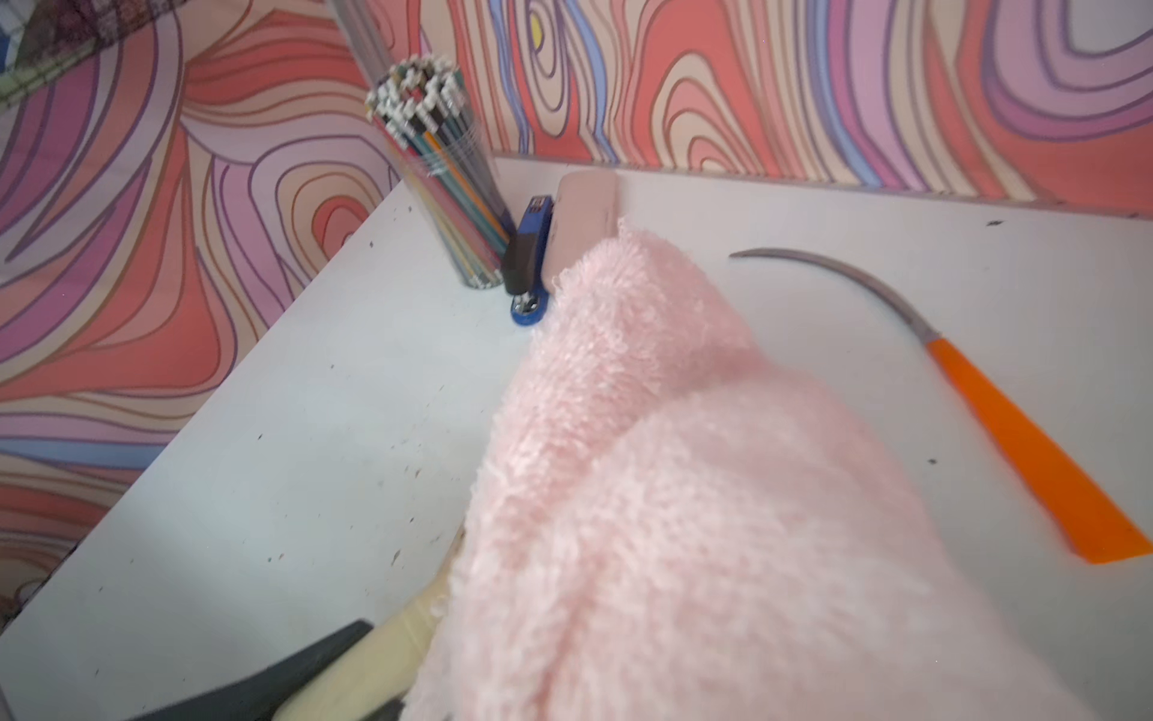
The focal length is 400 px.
[request] I'd like to know the width of the pencil jar. (in cm)
[reply] 7.7
[request] Compute the depth of the pink rag in camera coordinates. (in cm)
[reply] 4.9
